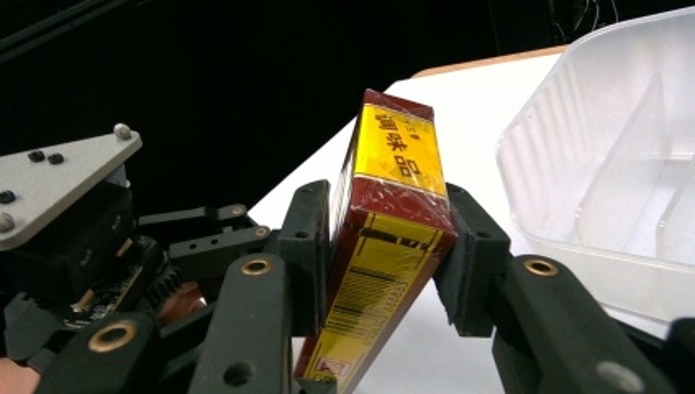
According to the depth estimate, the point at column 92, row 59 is 92.3 cm from the camera.
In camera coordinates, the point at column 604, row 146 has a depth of 24.0 cm.
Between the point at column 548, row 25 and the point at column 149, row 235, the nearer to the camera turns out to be the point at column 149, row 235.
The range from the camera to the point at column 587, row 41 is 21.5 cm.
